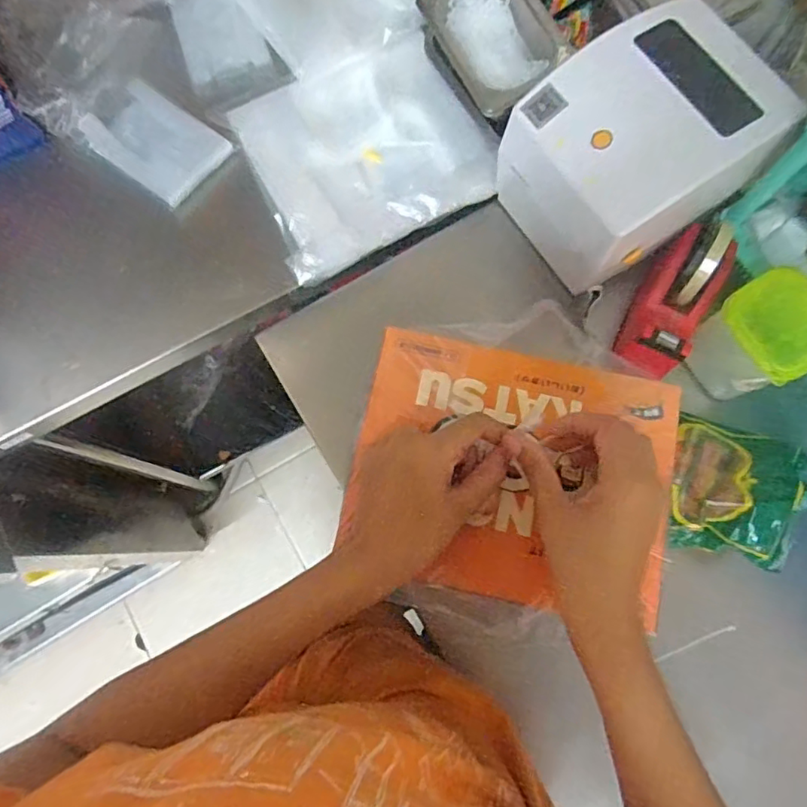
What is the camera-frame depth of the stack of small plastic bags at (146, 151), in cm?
66.5
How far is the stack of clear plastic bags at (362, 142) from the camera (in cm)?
64.9
